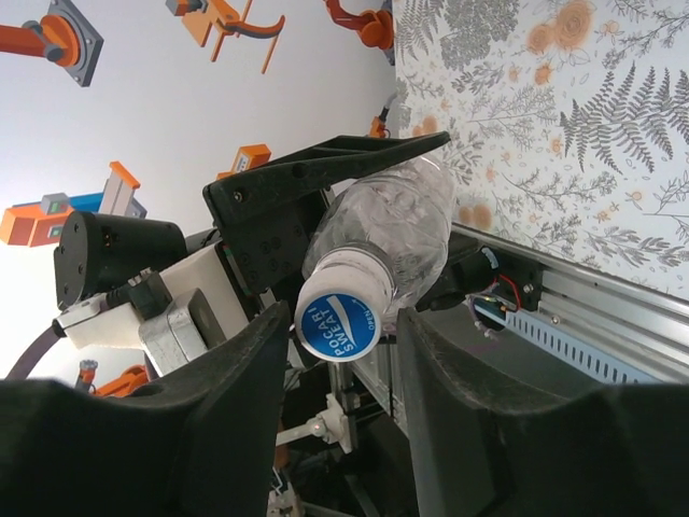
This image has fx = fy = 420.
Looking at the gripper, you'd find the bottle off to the right in this shot.
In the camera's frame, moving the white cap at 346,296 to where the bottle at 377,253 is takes 1.2 centimetres right, 1.4 centimetres up and 3.0 centimetres forward.
